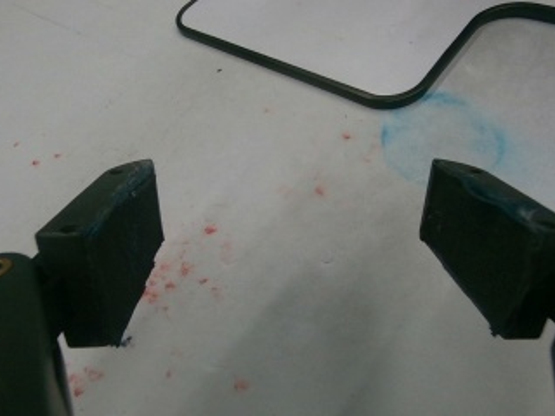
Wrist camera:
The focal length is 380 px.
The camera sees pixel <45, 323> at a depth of 61 millimetres.
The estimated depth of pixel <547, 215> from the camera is 77 millimetres.
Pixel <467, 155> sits 144 millimetres from the camera.
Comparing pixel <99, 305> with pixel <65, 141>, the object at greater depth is pixel <65, 141>.
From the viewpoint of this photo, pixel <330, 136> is 162 millimetres away.
